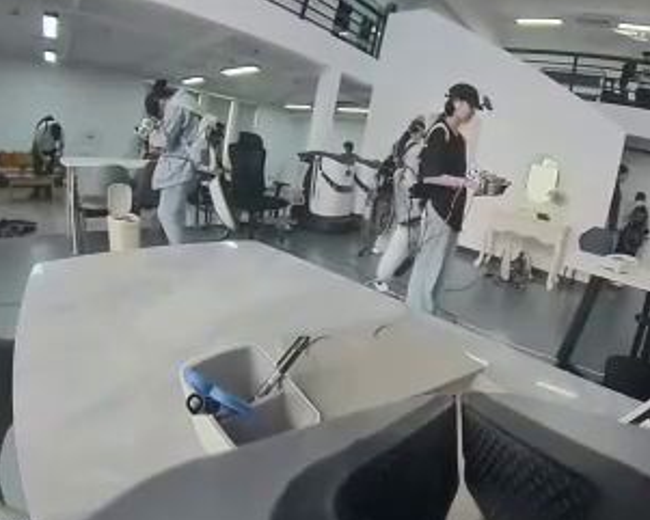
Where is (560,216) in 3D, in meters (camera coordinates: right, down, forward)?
(2.669, -0.472, 3.056)

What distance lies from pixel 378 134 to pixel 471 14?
4.420 meters

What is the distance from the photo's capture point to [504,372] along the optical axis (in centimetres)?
49.6

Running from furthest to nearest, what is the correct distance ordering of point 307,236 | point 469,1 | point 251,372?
point 469,1 → point 307,236 → point 251,372

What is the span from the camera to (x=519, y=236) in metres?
3.303

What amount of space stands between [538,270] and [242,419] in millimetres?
3925

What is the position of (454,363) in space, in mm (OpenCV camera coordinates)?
(181, 158, 446)

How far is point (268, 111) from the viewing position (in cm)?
869.4

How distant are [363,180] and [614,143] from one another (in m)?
3.294

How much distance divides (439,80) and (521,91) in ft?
3.938

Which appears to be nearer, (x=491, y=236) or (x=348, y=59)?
(x=491, y=236)

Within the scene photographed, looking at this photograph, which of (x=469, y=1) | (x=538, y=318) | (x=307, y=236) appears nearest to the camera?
(x=538, y=318)

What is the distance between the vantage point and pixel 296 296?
0.752 m

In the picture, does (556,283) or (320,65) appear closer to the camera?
(556,283)

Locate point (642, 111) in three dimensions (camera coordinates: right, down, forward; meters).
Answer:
(4.225, -2.087, 2.752)

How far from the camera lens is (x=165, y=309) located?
2.112 feet

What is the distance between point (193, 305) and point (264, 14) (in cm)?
418.4

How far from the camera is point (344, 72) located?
177.19 inches

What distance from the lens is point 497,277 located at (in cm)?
331.3

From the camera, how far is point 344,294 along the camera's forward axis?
0.773 meters

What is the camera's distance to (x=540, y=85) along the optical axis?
9.621ft

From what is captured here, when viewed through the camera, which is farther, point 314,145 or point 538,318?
point 314,145

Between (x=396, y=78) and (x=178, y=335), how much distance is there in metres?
4.932
